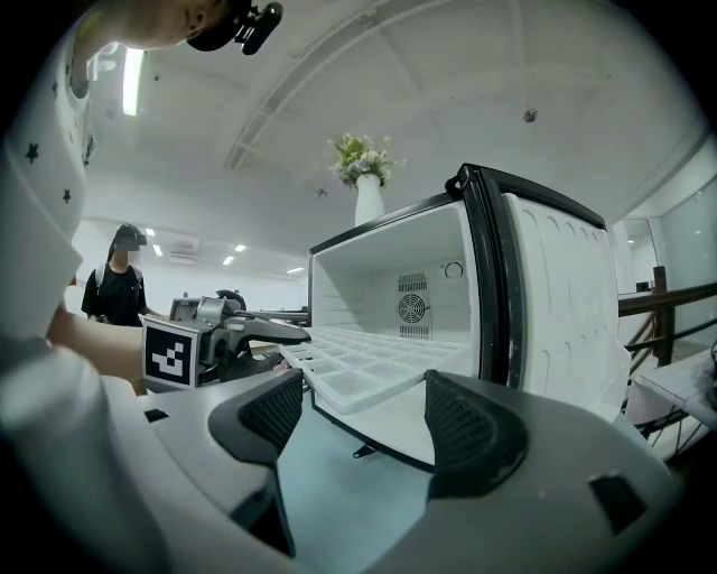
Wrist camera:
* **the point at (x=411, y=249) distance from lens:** 35.9 cm.
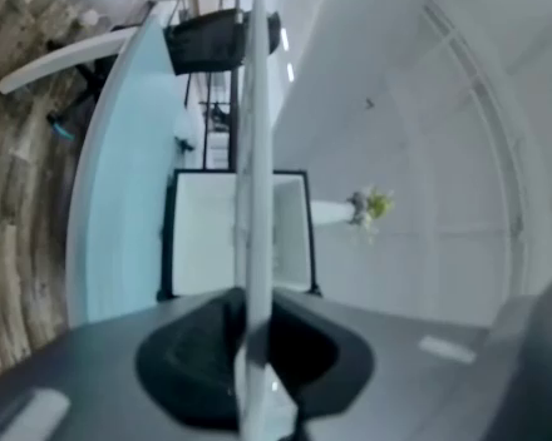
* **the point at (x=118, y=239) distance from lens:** 28.9 cm.
